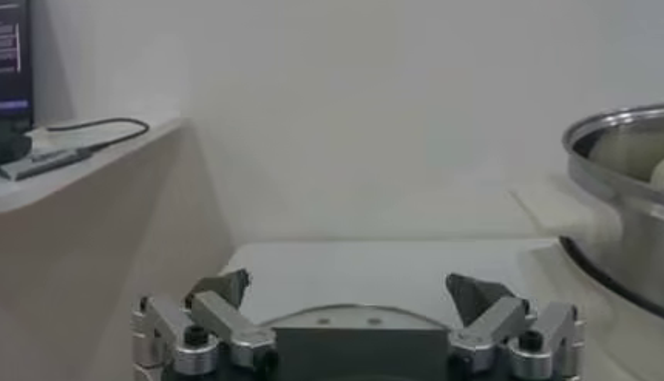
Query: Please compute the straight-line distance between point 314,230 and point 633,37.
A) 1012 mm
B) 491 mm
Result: B) 491 mm
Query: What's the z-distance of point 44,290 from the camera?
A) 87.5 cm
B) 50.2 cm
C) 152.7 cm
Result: A) 87.5 cm
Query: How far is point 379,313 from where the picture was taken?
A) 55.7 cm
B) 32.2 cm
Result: A) 55.7 cm
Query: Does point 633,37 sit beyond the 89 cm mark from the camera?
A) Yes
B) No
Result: B) No
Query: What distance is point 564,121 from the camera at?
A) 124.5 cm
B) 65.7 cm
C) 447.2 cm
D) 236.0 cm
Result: B) 65.7 cm
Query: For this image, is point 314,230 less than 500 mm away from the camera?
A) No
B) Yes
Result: A) No
